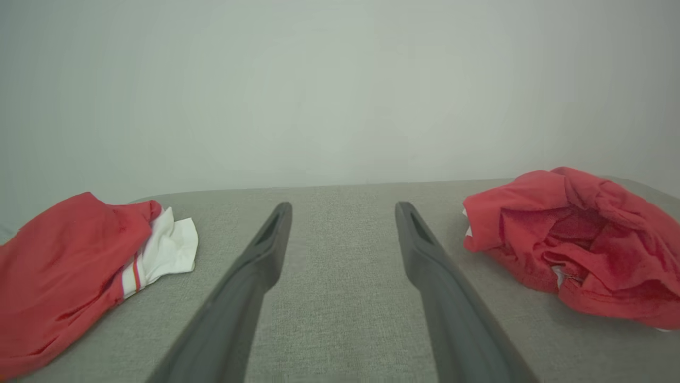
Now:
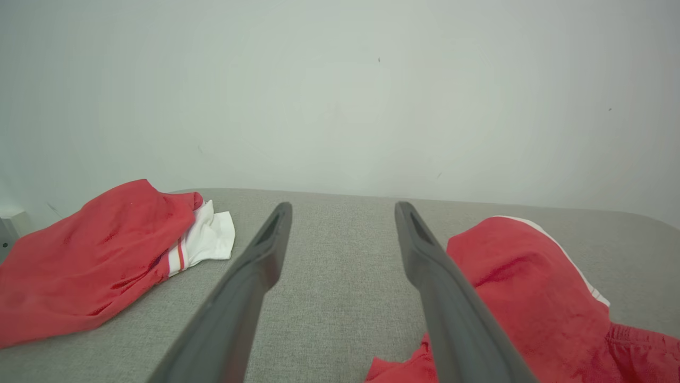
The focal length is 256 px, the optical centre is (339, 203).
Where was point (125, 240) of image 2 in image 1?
[71, 263]
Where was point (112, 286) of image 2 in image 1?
[59, 317]
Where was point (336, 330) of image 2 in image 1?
[314, 337]
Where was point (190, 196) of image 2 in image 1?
[145, 205]
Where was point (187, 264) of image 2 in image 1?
[144, 282]
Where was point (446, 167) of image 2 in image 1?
[423, 147]
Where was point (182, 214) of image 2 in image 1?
[136, 227]
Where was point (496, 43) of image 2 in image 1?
[462, 13]
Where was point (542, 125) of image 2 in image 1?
[515, 96]
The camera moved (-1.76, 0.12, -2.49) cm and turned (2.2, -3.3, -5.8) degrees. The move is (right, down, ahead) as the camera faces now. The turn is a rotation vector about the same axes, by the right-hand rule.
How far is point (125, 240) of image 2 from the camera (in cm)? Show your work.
Match in image 1: (71, 263)
Lens distortion: too large to triangulate
Estimated depth: about 27.3 cm
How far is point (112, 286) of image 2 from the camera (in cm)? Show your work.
Match in image 1: (59, 317)
Lens distortion: too large to triangulate
Estimated depth: about 23.8 cm
